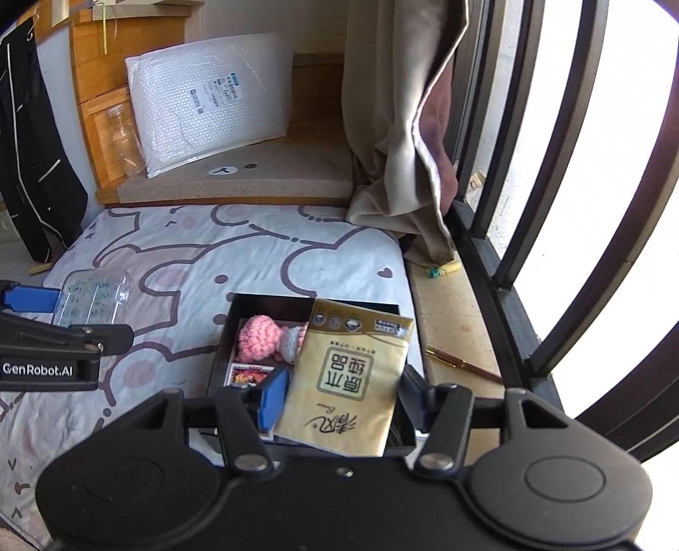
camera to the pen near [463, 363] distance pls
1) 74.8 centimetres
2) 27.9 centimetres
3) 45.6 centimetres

3

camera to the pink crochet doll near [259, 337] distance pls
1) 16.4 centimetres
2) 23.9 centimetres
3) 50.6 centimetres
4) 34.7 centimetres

4

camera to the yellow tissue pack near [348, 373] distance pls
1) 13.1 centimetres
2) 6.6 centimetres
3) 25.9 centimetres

1

